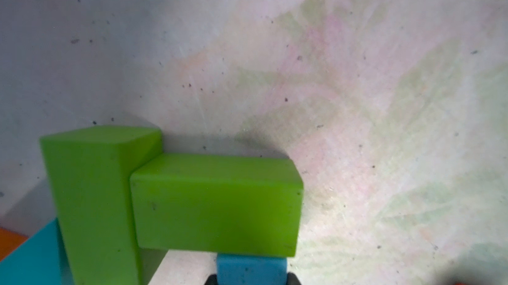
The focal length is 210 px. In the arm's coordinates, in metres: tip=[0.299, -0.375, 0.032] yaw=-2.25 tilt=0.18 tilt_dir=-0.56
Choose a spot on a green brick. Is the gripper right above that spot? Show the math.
Green brick: pixel (93, 158)
Where the gripper would land: (253, 272)
Offset right in the picture ≈ -0.052 m
Offset up in the picture ≈ 0.055 m
Picture right, in the arm's axes = (cos(yaw), sin(yaw)) = (cos(-2.25), sin(-2.25)) = (-0.628, -0.778)
Picture up, in the arm's axes = (-sin(yaw), cos(yaw)) = (0.778, -0.628)
Move = offset right * picture right + offset up * picture up = -0.052 * (-0.628, -0.778) + 0.055 * (0.778, -0.628) = (0.075, 0.006) m
Goal = tip + move = (0.299, -0.375) + (0.075, 0.006) = (0.374, -0.369) m
Distance to move = sqrt(0.075^2 + 0.006^2) = 0.075 m
Lined up (within 0.02 m)? 0.075 >= 0.02, so no
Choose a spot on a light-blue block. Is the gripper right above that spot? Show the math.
Light-blue block: pixel (33, 273)
Where the gripper would land: (253, 272)
Offset right in the picture ≈ -0.089 m
Offset up in the picture ≈ 0.010 m
Picture right, in the arm's axes = (cos(yaw), sin(yaw)) = (cos(-2.25), sin(-2.25)) = (-0.628, -0.778)
Picture up, in the arm's axes = (-sin(yaw), cos(yaw)) = (0.778, -0.628)
Move = offset right * picture right + offset up * picture up = -0.089 * (-0.628, -0.778) + 0.010 * (0.778, -0.628) = (0.064, 0.063) m
Goal = tip + move = (0.299, -0.375) + (0.064, 0.063) = (0.363, -0.312) m
Distance to move = sqrt(0.064^2 + 0.063^2) = 0.090 m
Lined up (within 0.02 m)? 0.090 >= 0.02, so no
